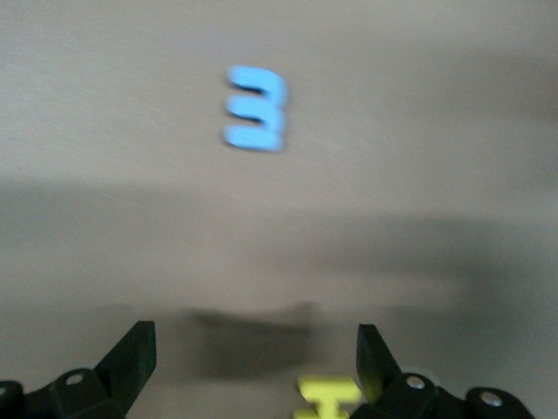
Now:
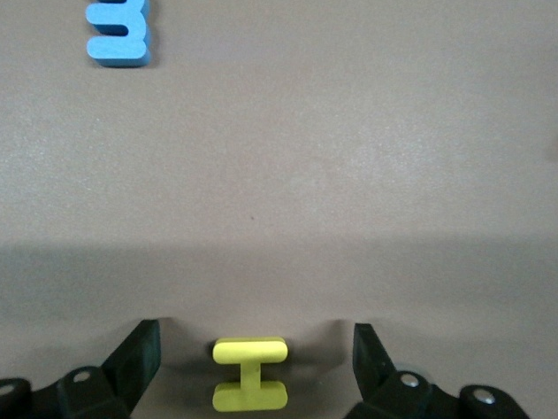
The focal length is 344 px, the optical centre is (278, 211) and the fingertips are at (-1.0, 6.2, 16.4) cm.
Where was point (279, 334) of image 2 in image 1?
[349, 375]
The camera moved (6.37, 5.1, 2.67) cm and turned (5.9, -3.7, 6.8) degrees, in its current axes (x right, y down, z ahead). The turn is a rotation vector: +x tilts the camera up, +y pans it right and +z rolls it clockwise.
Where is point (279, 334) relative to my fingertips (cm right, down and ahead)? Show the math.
Match in image 1: (349, 375)
Lens distortion: small
Corrected for the turn = (349, 375) rotated by (-5.9, 3.7, -6.8) degrees = (400, 412)
Parallax in x = 400 - 279 = 121 px
Pixels from centre = 400 - 278 = 122 px
Depth = (focal length * move right - pixels from centre * move ahead) / parallax = (344 * 6.37 - 122 * 2.67) / 121 = (2191.28 - 325.74) / 121 = 1865.54 / 121 = 15.4 cm
Right of the camera = (x - centre x) * depth / focal length = (279 - 278) * 15.4 / 344 = 0.0 cm
Down from the camera = (y - centre y) * depth / focal length = (334 - 211) * 15.4 / 344 = 5.5 cm
From the fingertips = (right, down, depth) - fingertips = (0.0, 5.5, 15.4) - (-1.0, 6.2, 16.4) = (1.0, -0.7, -1.0) cm
Between the fingers? yes
